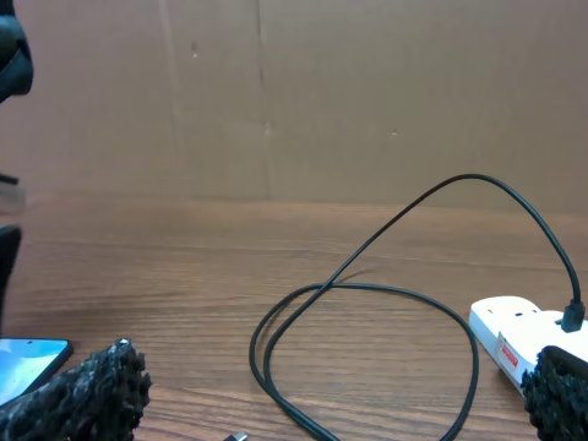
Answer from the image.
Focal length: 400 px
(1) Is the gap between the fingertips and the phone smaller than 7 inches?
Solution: No
